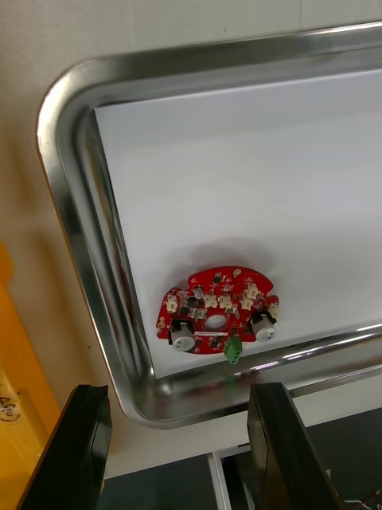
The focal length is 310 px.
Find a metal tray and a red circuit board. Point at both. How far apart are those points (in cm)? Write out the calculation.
Metal tray: at (69, 142), depth ~ 16.2 cm
Red circuit board: at (236, 295), depth ~ 22.7 cm
Gap in the image plane ~ 13.2 cm
Depth gap = 22.7 - 16.2 = 6.5 cm
Distance = sqrt(gap in the image plane**2 + depth gap**2) = sqrt(13.2**2 + 6.5**2) = 14.7 cm
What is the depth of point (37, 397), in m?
0.196
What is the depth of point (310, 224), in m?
0.228
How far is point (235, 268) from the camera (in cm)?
21.4
